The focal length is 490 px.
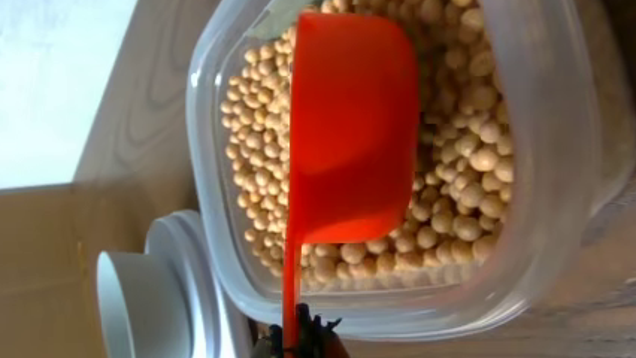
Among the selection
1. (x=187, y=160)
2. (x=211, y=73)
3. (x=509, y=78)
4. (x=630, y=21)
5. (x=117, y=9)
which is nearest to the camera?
(x=509, y=78)

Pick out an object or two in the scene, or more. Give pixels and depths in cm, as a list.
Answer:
- beans (468,142): 12.5 cm
- scoop (351,111): 10.8 cm
- tub (545,255): 9.0 cm

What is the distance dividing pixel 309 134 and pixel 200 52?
0.113m

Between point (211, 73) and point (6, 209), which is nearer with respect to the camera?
point (211, 73)

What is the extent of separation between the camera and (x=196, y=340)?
0.353 m

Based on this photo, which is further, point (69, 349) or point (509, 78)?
point (69, 349)

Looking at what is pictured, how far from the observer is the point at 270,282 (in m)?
0.191

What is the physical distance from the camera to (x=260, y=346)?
0.089 m

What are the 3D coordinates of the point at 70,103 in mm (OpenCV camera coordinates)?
(-372, -113, 707)

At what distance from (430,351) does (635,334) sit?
85 mm

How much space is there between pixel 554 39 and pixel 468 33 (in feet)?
0.114

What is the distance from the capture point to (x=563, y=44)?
87mm

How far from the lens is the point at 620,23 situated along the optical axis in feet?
0.464

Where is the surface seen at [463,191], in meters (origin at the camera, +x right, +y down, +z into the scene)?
(0.039, 0.004, 0.133)

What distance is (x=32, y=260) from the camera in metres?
1.041

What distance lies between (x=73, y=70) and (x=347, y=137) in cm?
62.0

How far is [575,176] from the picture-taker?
8.5 cm

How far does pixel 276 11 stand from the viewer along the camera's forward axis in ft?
0.565
